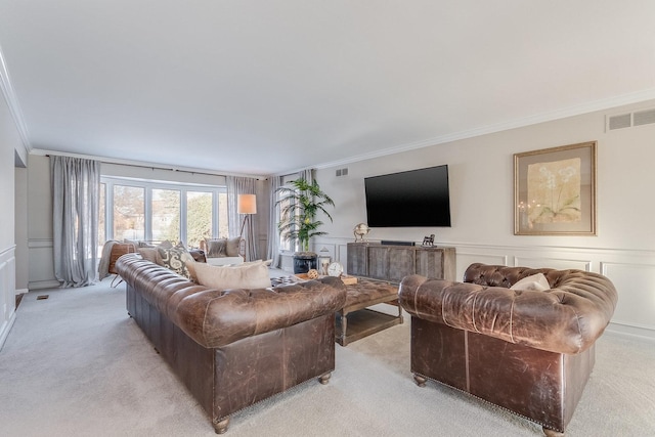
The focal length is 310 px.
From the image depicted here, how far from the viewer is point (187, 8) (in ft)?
5.91

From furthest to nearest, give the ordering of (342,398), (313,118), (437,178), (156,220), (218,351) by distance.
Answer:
1. (156,220)
2. (437,178)
3. (313,118)
4. (342,398)
5. (218,351)

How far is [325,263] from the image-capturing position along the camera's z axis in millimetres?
3711

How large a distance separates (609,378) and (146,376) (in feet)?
10.9

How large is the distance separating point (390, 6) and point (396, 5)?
0.03 m

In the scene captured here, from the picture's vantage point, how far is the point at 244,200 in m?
6.66

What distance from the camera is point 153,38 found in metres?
2.08

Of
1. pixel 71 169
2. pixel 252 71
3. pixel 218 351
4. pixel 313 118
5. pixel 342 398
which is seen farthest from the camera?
pixel 71 169

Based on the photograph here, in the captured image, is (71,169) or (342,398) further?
(71,169)

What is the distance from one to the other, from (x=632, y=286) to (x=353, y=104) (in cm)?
337

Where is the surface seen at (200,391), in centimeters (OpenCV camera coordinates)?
(-72, 98, 175)

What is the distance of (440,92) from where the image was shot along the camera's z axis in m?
2.98

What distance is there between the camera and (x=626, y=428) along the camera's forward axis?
1665mm

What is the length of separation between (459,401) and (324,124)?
318cm

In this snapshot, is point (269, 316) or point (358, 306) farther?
point (358, 306)

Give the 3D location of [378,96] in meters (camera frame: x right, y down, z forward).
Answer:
(0.50, -1.21, 3.06)

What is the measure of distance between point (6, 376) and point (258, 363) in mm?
2006

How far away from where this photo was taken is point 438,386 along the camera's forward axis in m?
2.09

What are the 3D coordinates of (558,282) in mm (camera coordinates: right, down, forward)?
(1684, 471, 2252)

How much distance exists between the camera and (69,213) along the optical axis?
526 cm

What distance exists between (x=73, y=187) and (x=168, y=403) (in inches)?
201

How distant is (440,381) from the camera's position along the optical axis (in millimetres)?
1943

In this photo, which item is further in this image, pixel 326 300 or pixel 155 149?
pixel 155 149
